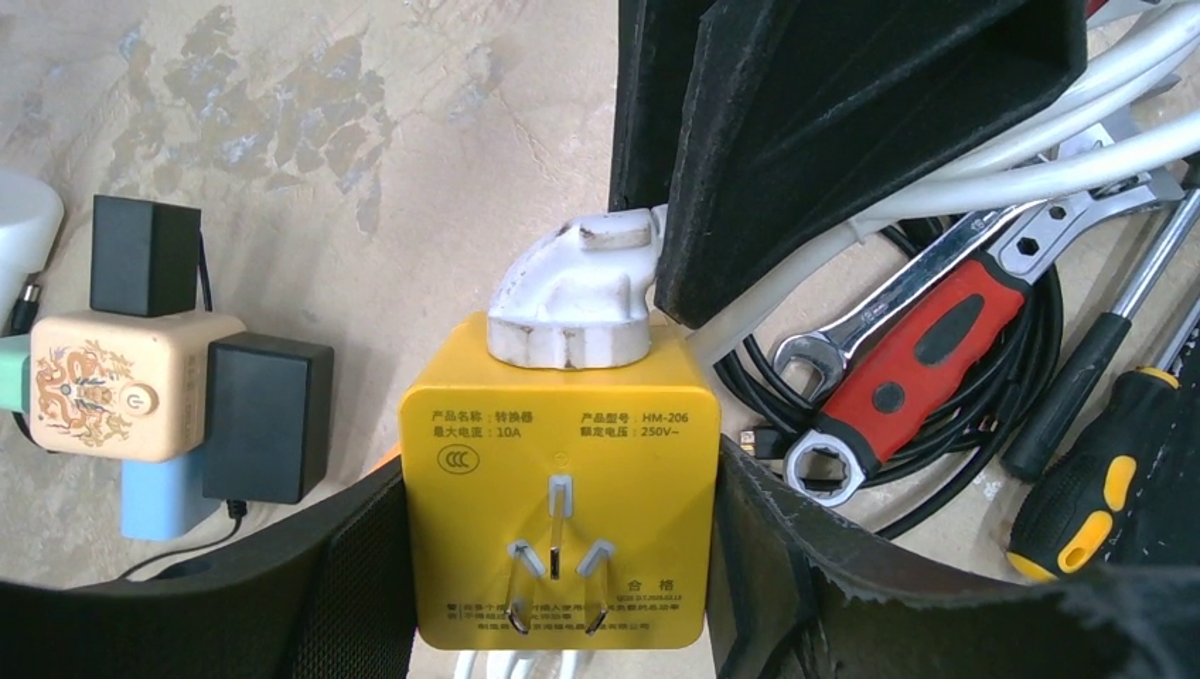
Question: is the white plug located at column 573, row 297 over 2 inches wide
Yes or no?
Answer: no

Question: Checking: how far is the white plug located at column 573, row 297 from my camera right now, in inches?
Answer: 4.6 inches

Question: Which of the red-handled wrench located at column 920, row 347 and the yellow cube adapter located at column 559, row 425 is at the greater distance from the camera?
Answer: the red-handled wrench

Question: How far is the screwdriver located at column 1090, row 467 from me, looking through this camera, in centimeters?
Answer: 24.6 centimeters

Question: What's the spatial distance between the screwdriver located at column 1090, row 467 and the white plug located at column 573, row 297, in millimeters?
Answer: 248 millimeters

